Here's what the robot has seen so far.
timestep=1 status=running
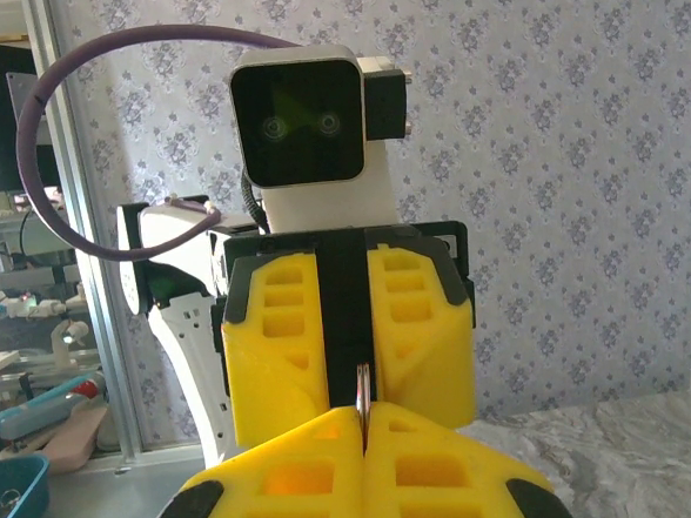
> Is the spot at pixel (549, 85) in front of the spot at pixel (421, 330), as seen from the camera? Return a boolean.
false
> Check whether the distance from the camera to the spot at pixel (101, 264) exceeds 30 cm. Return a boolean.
true
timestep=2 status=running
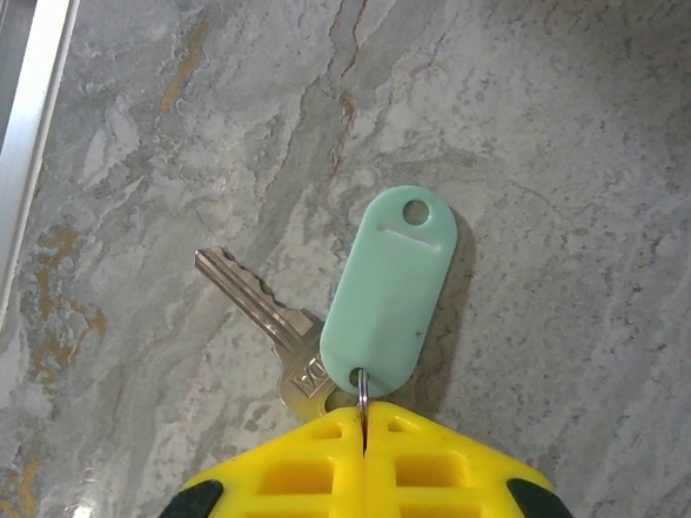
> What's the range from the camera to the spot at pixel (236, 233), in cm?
about 11 cm
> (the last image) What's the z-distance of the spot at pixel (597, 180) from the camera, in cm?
about 11 cm
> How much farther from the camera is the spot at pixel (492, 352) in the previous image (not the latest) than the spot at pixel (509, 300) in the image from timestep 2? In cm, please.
69 cm
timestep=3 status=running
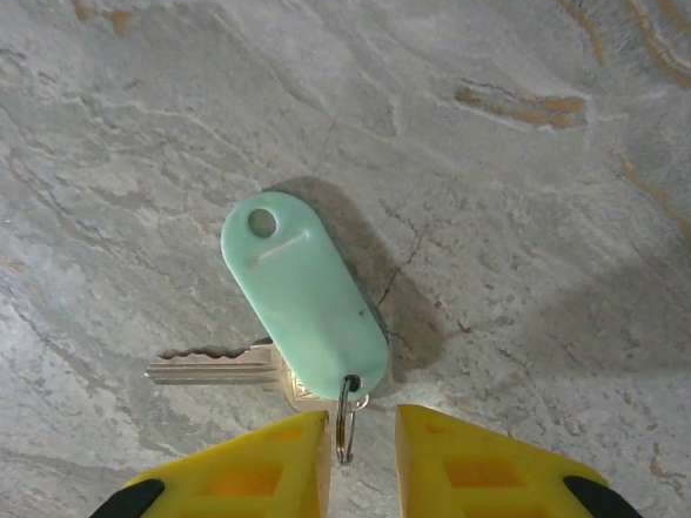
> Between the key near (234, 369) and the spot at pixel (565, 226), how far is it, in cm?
about 8 cm
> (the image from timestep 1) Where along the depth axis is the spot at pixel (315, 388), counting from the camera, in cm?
about 10 cm
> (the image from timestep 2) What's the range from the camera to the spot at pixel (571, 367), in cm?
about 10 cm
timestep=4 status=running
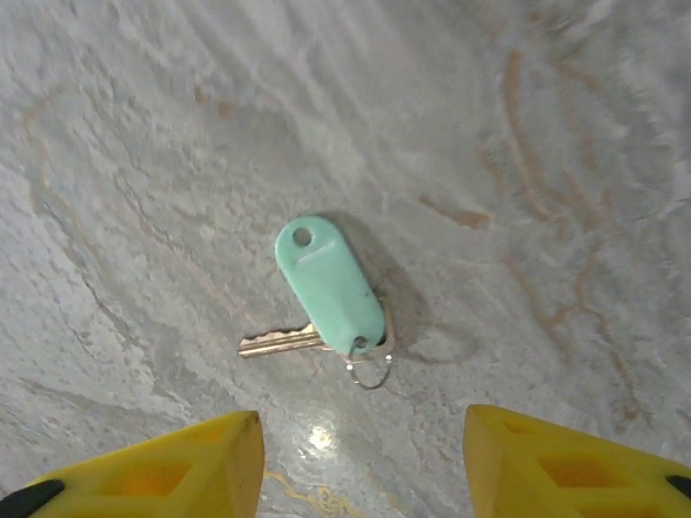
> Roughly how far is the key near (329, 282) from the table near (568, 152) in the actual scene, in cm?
about 9 cm
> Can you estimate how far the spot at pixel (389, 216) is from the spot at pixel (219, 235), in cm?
about 5 cm
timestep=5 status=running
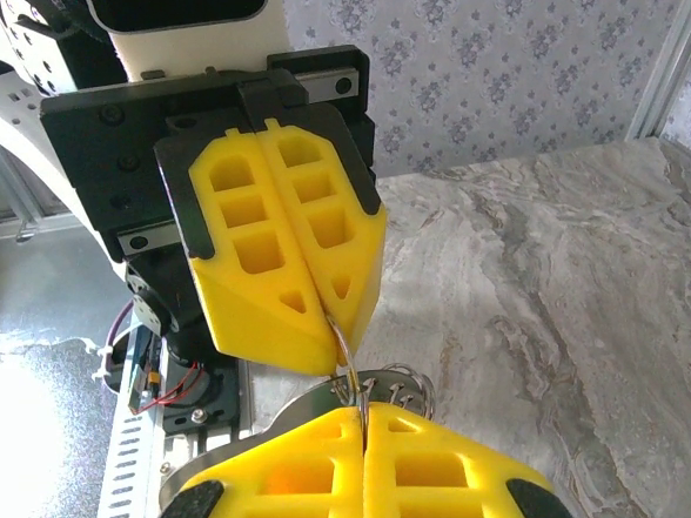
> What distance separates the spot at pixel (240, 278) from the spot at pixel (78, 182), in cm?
about 7 cm
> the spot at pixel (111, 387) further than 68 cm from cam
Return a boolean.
false
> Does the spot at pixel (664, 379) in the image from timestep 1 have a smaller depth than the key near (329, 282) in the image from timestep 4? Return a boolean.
false
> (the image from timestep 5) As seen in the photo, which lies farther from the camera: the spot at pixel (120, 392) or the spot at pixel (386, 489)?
the spot at pixel (120, 392)
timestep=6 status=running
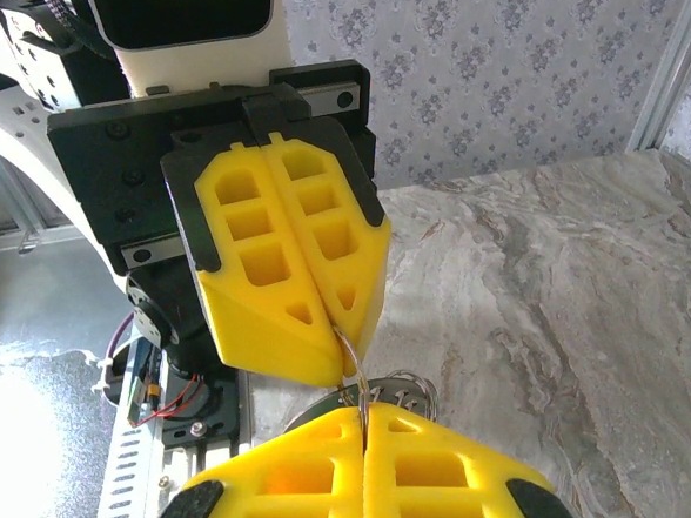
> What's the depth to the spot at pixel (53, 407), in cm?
about 47 cm
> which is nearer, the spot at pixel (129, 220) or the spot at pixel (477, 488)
the spot at pixel (477, 488)
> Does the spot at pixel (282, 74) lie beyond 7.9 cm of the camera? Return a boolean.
true
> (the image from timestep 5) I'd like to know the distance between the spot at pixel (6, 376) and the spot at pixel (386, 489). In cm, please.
about 56 cm
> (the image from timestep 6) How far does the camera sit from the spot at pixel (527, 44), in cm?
about 66 cm
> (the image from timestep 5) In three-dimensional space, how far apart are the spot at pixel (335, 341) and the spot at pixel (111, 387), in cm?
about 45 cm
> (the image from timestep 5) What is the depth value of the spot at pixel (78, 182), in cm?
about 14 cm
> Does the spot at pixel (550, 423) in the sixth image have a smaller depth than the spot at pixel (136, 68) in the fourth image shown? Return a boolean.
false
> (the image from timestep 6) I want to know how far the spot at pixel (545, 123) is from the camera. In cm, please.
about 76 cm
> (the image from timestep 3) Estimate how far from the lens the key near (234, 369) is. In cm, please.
about 11 cm
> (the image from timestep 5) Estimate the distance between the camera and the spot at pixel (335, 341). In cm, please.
about 10 cm
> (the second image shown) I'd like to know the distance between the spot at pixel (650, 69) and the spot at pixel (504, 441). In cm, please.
about 9 cm
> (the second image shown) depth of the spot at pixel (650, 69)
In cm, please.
about 11 cm
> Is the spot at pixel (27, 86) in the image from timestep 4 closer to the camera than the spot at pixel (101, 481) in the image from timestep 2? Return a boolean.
false
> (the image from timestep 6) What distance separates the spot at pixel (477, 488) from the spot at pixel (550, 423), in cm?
about 42 cm
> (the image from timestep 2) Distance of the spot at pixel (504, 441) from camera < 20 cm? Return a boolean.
true
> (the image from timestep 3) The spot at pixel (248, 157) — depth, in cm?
about 9 cm
